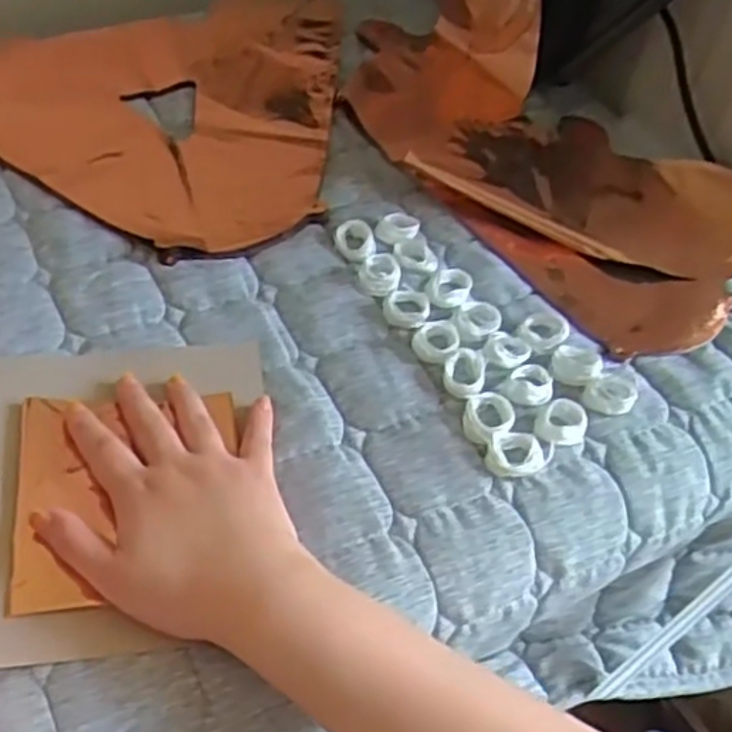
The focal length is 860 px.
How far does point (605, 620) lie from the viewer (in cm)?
66.0

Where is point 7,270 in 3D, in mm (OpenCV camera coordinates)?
(-235, -63, 559)

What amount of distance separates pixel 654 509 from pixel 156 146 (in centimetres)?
44.1

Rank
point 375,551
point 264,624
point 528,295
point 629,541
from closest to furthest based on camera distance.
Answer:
1. point 264,624
2. point 375,551
3. point 629,541
4. point 528,295

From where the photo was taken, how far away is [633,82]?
0.72 meters

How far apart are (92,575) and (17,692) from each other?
6.2 centimetres

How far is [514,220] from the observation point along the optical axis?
0.63 metres

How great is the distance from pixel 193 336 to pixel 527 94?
1.210ft

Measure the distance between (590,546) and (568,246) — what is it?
222 millimetres

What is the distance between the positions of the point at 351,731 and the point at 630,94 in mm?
568

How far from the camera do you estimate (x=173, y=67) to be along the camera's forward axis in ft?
2.34

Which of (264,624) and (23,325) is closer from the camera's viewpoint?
(264,624)

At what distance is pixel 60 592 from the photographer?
16.46 inches

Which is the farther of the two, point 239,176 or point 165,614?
point 239,176

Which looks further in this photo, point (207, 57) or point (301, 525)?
point (207, 57)

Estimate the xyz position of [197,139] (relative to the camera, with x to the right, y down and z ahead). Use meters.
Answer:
(-0.130, -0.174, 0.665)

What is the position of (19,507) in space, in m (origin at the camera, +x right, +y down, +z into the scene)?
(-0.182, 0.074, 0.443)

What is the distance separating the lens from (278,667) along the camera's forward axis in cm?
38.0

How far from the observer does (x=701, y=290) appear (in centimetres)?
61.5

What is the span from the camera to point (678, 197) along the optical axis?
2.144 feet

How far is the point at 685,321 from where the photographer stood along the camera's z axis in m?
0.60

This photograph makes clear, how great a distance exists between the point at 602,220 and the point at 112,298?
1.177 feet

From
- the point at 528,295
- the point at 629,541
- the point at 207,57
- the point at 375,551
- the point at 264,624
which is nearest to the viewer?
the point at 264,624
